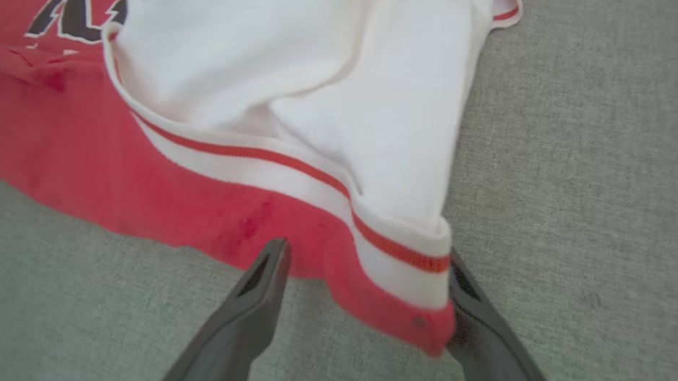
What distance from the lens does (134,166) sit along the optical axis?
0.480ft

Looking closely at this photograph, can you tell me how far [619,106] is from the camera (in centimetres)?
13.1

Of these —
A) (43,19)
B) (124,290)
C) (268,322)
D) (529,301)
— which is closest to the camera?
(268,322)

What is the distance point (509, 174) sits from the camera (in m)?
0.130

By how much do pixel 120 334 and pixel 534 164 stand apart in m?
0.173

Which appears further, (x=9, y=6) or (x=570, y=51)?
(x=9, y=6)

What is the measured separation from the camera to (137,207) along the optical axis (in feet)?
0.466

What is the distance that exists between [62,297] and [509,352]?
0.173 m

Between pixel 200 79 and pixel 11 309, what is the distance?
0.139 meters

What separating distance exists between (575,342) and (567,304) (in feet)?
0.040

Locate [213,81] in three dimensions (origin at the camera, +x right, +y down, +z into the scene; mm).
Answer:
(-38, -33, 110)

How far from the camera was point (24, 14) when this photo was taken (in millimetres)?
210

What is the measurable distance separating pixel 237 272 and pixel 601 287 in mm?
130

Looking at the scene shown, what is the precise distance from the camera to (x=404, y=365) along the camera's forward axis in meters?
0.118

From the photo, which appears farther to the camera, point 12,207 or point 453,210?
point 12,207

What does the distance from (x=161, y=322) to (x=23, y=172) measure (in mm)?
101

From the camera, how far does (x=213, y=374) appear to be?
2.58 inches

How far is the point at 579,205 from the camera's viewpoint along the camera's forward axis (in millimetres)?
121

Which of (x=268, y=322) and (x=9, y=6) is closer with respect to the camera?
(x=268, y=322)

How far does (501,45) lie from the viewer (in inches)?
5.92

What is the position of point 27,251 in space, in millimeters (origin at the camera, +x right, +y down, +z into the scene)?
(-140, 28, 164)

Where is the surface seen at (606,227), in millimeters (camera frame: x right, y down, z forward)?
(93, 13, 117)

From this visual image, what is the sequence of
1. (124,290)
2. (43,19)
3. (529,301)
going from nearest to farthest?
(529,301) → (124,290) → (43,19)
